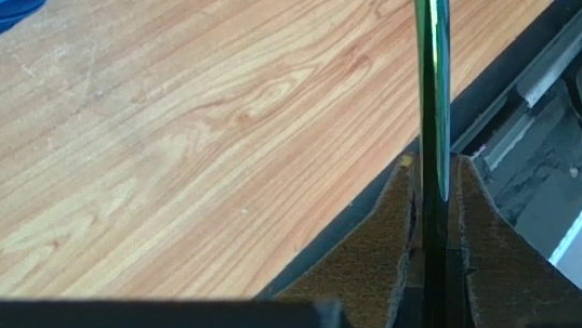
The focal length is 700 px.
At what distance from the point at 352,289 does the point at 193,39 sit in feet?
0.76

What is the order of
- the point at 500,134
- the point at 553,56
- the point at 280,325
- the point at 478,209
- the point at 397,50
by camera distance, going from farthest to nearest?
the point at 553,56 > the point at 500,134 > the point at 397,50 > the point at 478,209 > the point at 280,325

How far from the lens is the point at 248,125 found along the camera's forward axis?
1.053 ft

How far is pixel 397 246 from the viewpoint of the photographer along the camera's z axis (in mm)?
95

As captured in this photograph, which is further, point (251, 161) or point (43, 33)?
point (251, 161)

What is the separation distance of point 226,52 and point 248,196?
6.5cm

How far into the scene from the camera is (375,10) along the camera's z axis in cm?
35.4

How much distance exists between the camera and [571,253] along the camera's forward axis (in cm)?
50.9

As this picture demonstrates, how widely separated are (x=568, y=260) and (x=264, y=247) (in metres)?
0.28

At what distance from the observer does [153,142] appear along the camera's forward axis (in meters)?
0.29

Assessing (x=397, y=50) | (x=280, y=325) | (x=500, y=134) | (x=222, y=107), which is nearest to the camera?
(x=280, y=325)

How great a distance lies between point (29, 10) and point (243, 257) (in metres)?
0.14

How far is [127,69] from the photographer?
0.28 metres

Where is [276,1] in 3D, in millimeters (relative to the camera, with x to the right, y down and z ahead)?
(-6, -73, 318)

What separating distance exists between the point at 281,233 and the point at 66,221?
99 millimetres

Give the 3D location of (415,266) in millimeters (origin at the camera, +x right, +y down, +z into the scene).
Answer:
(16, 13, 89)

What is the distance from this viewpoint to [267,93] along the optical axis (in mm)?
323

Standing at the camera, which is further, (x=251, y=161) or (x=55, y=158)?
(x=251, y=161)

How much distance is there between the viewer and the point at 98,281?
293 mm

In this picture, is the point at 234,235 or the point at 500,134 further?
the point at 500,134

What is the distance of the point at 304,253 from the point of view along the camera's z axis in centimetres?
35.3

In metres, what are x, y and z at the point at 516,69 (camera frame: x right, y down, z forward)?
(0.148, -0.061, 0.445)

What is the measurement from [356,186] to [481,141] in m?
0.11
